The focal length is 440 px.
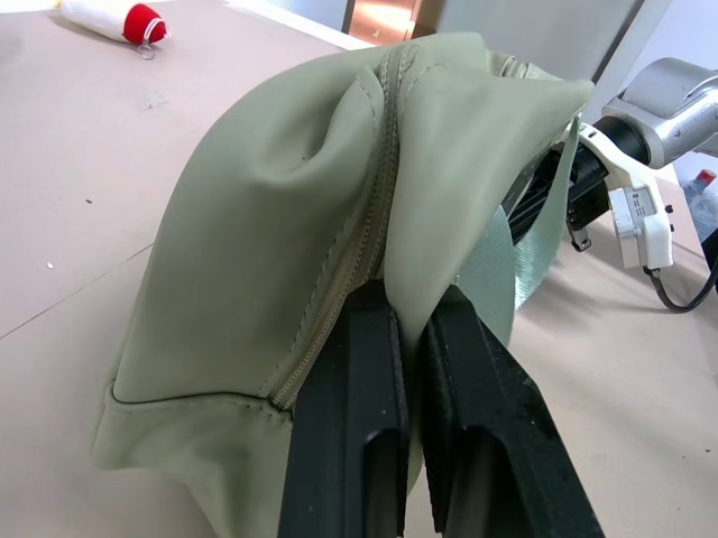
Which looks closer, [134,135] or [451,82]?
[451,82]

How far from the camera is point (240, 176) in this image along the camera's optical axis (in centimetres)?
8.7

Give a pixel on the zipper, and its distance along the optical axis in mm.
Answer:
(365, 240), 93 mm

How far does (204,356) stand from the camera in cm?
10.5

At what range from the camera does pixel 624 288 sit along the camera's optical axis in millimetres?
356

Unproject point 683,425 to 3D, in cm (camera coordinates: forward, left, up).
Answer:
(25.5, -18.8, -9.2)

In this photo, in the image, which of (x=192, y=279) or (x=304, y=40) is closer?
(x=192, y=279)

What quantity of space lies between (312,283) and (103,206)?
9.04 inches

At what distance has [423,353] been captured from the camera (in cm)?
7.2

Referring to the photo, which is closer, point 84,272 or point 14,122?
point 84,272

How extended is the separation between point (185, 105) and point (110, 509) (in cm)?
34.8

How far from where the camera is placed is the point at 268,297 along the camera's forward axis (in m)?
0.098

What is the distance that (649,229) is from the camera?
0.867 ft

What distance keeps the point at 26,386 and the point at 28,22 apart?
17.74 inches

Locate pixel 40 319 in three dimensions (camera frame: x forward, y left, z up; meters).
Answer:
(0.201, 0.148, -0.024)

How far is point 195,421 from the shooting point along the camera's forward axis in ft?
0.374

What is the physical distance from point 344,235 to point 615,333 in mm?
286

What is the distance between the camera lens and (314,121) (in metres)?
0.097
